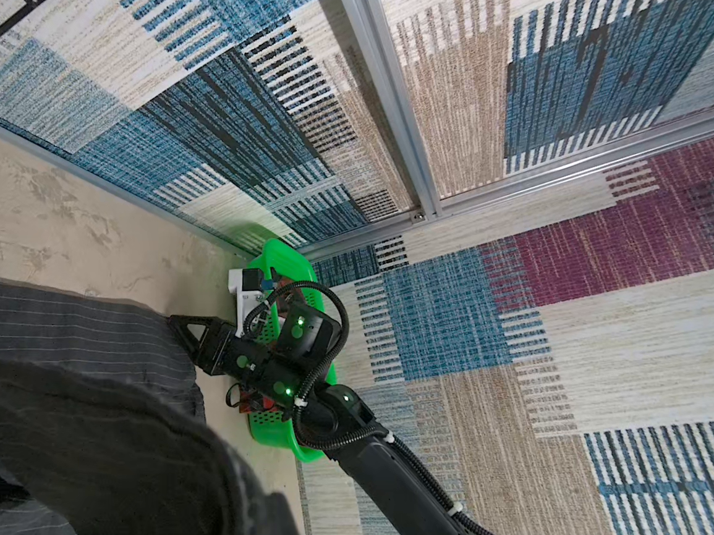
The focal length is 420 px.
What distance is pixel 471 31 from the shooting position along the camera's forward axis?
1.627ft

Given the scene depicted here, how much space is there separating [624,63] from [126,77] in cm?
60.6

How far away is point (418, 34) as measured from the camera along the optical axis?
480 millimetres

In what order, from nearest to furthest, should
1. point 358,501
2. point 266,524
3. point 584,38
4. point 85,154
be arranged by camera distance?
point 266,524, point 85,154, point 584,38, point 358,501

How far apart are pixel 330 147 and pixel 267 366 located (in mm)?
317

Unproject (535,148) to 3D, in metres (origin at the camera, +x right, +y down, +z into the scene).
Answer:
(0.277, -0.183, 0.785)

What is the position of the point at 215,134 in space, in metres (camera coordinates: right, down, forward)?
(-0.193, -0.168, 0.535)

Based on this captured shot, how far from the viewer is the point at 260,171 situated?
25.34 inches

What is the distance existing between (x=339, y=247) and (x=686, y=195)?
0.576 meters

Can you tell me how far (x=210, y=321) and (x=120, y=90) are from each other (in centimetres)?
29.0

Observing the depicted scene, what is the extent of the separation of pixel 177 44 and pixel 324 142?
26.4cm

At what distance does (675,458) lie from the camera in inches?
29.53

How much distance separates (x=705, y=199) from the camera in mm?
814

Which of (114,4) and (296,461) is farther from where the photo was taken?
(296,461)

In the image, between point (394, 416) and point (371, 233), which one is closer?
point (394, 416)

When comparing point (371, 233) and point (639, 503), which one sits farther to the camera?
point (371, 233)

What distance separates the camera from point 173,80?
16.89 inches

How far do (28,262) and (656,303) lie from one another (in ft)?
2.984

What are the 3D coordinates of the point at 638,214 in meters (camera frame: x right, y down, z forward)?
(0.448, -0.080, 0.833)

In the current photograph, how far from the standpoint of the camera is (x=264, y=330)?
58.9 cm

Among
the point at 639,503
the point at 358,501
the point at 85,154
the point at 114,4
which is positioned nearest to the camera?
the point at 114,4

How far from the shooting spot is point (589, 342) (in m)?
0.809

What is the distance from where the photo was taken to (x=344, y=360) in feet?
3.014
